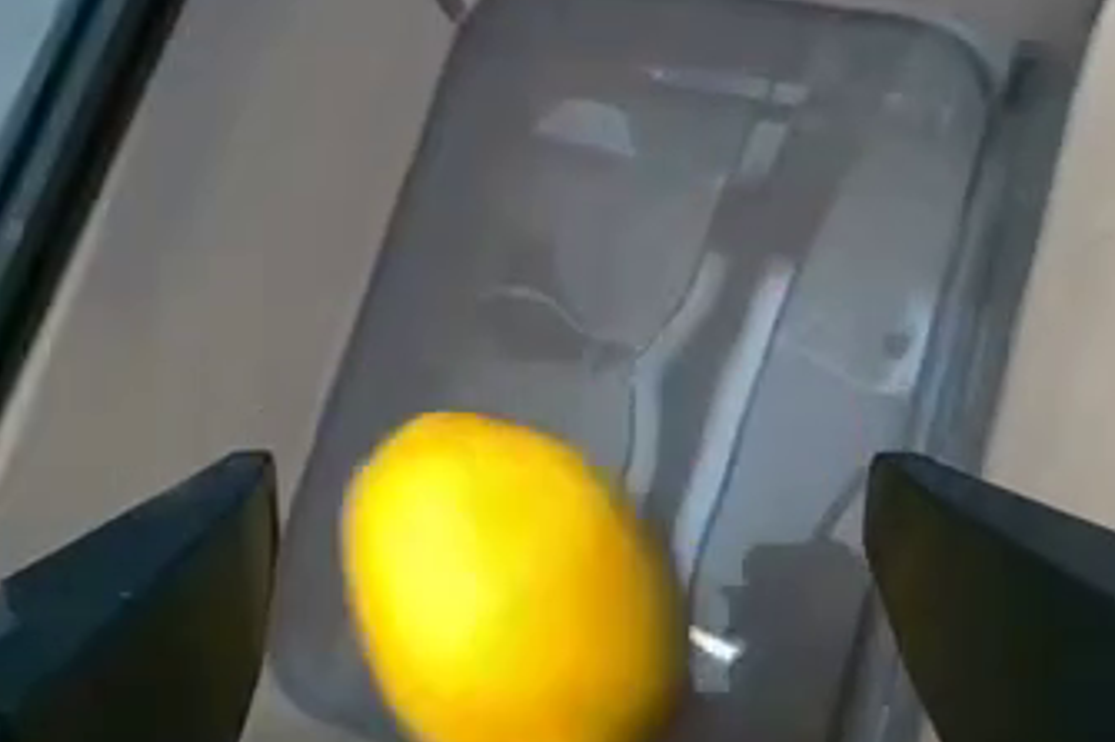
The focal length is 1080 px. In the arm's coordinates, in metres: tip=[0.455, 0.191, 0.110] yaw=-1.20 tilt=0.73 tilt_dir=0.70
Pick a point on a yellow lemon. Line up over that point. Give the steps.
Yellow lemon: at (510, 603)
Spot straight below the gripper: (685, 600)
Error right in the image ≈ -0.019 m
Error up in the image ≈ -0.004 m
Image right, in the arm's axes = (cos(yaw), sin(yaw)) = (cos(-1.20), sin(-1.20)) = (0.362, -0.932)
Image up, in the arm's axes = (-sin(yaw), cos(yaw)) = (0.932, 0.362)
Move = error right × image right + error up × image up = -0.019 × (0.362, -0.932) + (-0.004) × (0.932, 0.362) = (-0.011, 0.016) m
New position = tip + move = (0.455, 0.191) + (-0.011, 0.016) = (0.444, 0.207) m
Distance to move = √((-0.011)² + 0.016²) = 0.019 m
Lined up to begin with (within 0.02 m)? 0.019 < 0.02, so yes
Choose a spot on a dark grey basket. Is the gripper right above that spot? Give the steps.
Dark grey basket: at (747, 221)
Spot straight below the gripper: (685, 600)
Error right in the image ≈ 0.017 m
Error up in the image ≈ 0.073 m
Image right, in the arm's axes = (cos(yaw), sin(yaw)) = (cos(-1.20), sin(-1.20)) = (0.362, -0.932)
Image up, in the arm's axes = (-sin(yaw), cos(yaw)) = (0.932, 0.362)
Move = error right × image right + error up × image up = 0.017 × (0.362, -0.932) + 0.073 × (0.932, 0.362) = (0.074, 0.011) m
New position = tip + move = (0.455, 0.191) + (0.074, 0.011) = (0.529, 0.202) m
Distance to move = √(0.074² + 0.011²) = 0.075 m
Lined up (within 0.02 m)? 0.075 ≥ 0.02, so no
